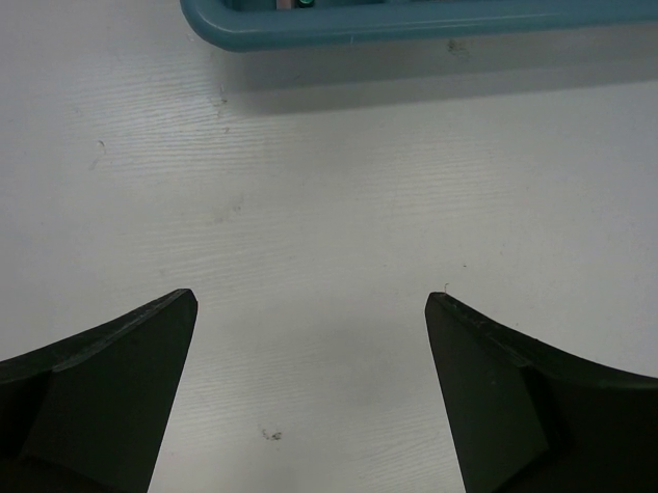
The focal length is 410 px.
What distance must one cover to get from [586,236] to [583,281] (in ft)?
0.14

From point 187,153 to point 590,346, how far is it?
39.8cm

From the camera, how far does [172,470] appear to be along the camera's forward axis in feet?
1.07

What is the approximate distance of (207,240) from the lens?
1.037ft

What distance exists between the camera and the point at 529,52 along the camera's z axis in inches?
13.68

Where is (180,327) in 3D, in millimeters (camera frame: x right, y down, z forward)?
(-50, 27, 135)

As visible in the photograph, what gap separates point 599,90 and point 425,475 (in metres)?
0.38

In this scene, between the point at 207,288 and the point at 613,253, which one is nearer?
the point at 207,288

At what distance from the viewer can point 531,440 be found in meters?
0.07

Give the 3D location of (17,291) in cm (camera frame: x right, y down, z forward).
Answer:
(-23.2, 3.3, 29.7)

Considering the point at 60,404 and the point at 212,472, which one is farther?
the point at 212,472

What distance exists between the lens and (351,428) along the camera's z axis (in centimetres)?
34.8

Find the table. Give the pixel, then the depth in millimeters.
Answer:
(330, 186), 329 millimeters

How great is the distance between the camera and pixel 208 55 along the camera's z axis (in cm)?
30.5

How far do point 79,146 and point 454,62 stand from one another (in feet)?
0.99

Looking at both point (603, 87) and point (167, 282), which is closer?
point (167, 282)

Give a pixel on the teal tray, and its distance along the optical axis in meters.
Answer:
(414, 25), 0.239 meters

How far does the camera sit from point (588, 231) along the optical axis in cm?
37.0

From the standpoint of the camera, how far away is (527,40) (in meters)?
0.35
